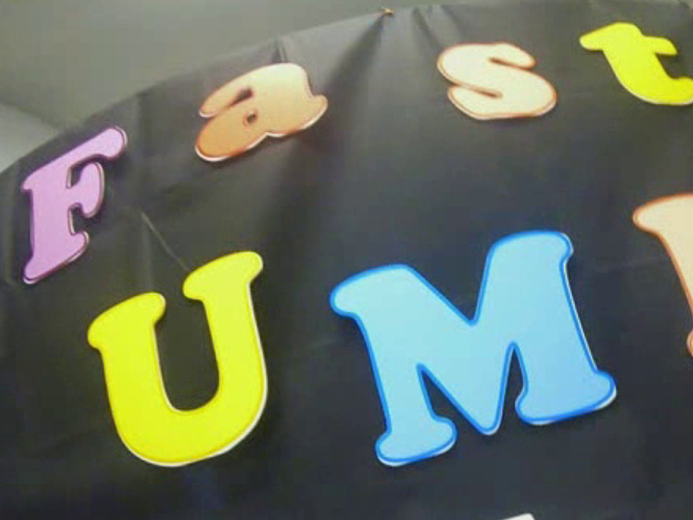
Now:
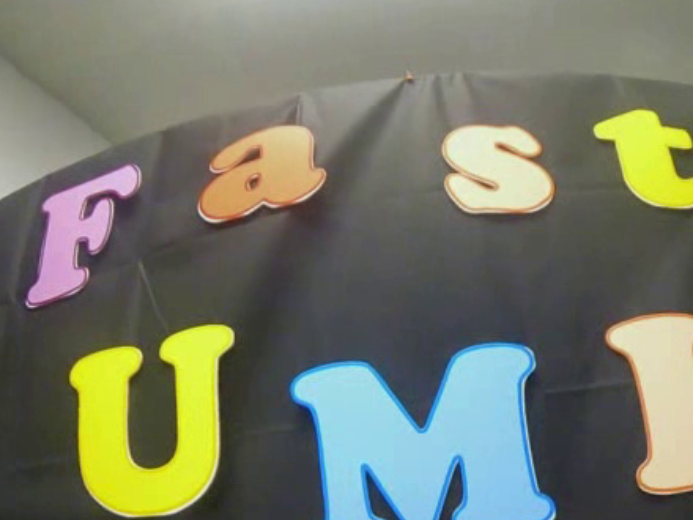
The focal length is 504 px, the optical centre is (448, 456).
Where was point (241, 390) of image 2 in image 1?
[277, 313]
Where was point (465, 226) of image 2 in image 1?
[477, 131]
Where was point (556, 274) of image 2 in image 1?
[573, 166]
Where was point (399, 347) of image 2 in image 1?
[433, 247]
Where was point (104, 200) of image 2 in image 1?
[90, 165]
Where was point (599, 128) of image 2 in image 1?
[585, 40]
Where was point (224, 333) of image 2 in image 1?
[250, 259]
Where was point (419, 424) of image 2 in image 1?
[468, 317]
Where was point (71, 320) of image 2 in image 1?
[78, 284]
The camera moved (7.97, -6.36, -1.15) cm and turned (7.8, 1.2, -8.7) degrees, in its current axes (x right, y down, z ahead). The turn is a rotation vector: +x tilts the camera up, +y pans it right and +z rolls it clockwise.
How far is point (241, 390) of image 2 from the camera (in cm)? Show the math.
Match in image 1: (277, 313)
Lens distortion: too large to triangulate
Depth by eye ≈ 69.1 cm
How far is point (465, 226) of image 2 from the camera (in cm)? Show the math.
Match in image 1: (477, 131)
Lens distortion: too large to triangulate
Depth by eye ≈ 70.6 cm
